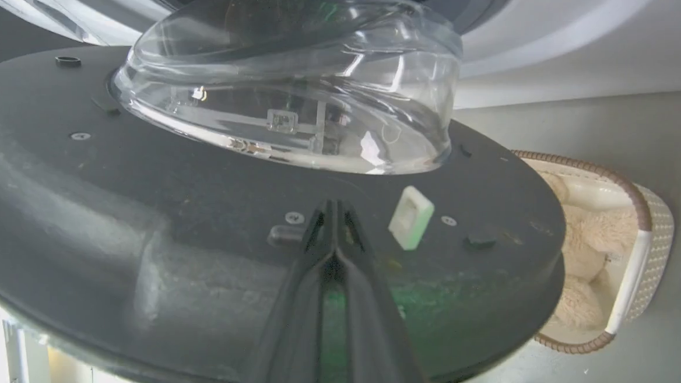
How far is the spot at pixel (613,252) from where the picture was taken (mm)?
378mm from the camera.

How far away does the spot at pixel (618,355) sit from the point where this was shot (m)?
I'd say 0.41m.

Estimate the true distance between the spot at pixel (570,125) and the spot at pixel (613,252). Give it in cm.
Best guess: 22cm.

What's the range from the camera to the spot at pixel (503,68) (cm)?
35cm.

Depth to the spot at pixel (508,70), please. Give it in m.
Approximately 0.36m.

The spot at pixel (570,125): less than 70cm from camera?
yes

